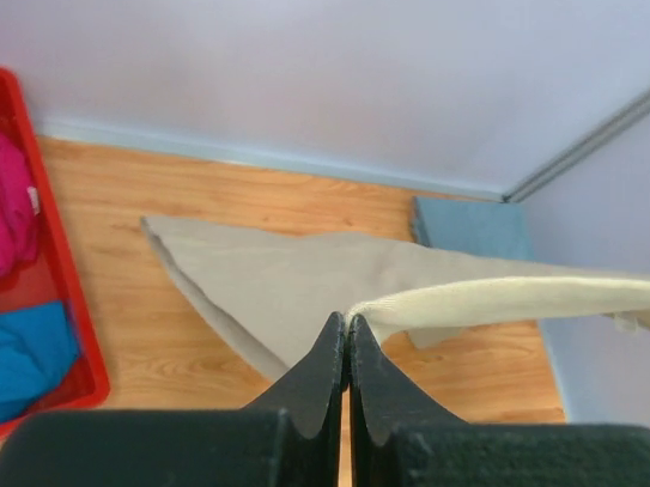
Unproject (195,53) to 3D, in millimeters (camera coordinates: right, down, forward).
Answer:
(-164, -241, 610)

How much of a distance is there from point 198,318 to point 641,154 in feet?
2.64

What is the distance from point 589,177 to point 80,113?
89.6 centimetres

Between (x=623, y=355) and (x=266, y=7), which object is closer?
(x=266, y=7)

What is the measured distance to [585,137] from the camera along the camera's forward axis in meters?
0.88

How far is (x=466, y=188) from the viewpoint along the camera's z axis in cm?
100.2

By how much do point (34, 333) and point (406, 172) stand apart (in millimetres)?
671

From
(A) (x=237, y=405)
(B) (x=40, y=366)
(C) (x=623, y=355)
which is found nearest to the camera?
(B) (x=40, y=366)

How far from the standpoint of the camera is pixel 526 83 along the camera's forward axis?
73.5 cm

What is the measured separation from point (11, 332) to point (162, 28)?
15.23 inches

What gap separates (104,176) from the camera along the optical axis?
67.8 cm

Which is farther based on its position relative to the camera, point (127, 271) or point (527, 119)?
point (527, 119)

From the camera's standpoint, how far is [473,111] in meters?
0.78

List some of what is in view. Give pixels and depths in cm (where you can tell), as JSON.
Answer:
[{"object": "grey-blue cloth", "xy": [474, 226], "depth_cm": 90.1}, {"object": "beige hem", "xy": [534, 297]}]

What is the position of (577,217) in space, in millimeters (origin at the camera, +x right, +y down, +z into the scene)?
(511, -54, 917)

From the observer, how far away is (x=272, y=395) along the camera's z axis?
85mm

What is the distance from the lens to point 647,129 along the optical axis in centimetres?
80.4

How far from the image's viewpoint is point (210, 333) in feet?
2.10
